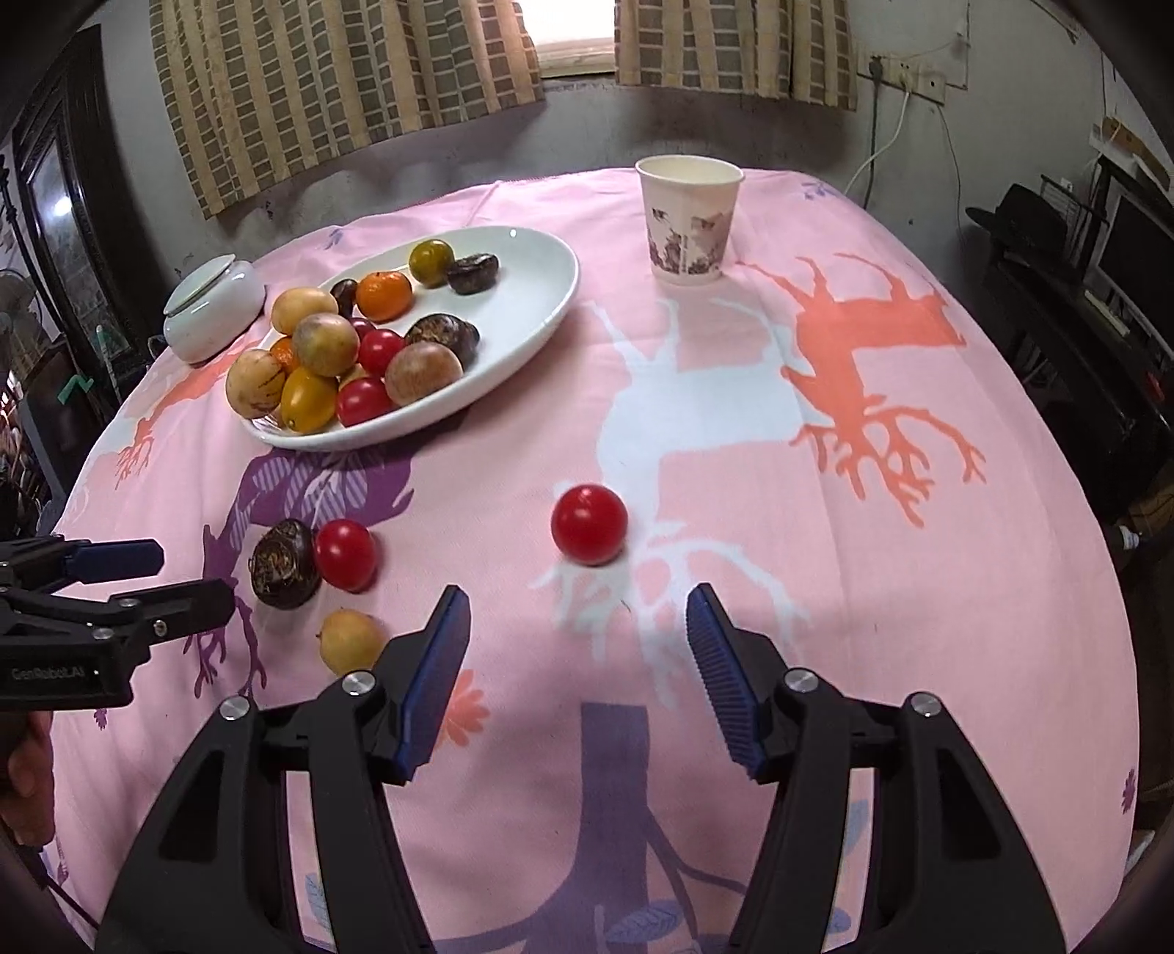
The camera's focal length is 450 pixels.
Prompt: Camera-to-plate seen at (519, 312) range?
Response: Approx. 28.8 cm.

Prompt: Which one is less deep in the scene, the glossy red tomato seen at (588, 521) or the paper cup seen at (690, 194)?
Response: The glossy red tomato.

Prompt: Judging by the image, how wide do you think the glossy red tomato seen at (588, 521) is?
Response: Approx. 2.9 cm.

